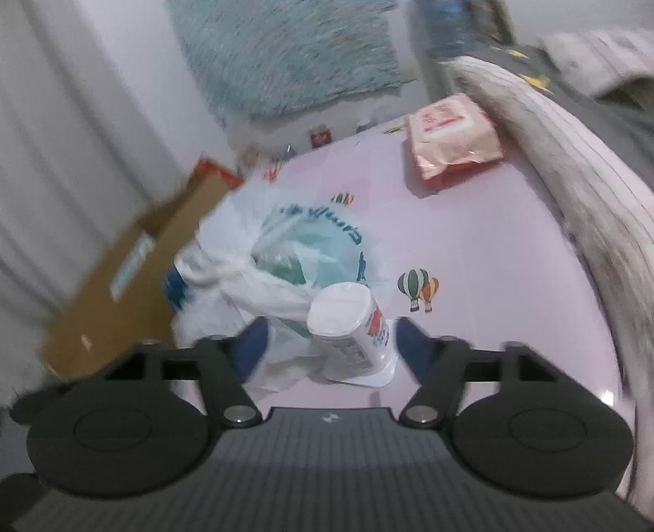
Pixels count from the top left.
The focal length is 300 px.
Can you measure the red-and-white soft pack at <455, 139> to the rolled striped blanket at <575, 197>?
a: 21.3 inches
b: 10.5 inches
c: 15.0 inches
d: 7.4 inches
d
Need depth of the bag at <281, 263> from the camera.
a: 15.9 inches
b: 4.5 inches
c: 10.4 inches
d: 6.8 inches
c
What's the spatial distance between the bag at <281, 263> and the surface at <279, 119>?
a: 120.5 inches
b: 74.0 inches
b
